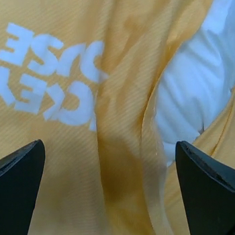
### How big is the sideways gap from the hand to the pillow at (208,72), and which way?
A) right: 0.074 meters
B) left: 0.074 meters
A)

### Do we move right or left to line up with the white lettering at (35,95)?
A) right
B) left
B)

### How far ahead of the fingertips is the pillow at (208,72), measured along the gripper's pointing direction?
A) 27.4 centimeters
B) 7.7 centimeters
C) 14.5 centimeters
B)

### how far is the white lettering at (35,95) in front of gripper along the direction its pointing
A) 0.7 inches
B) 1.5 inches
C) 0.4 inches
B)

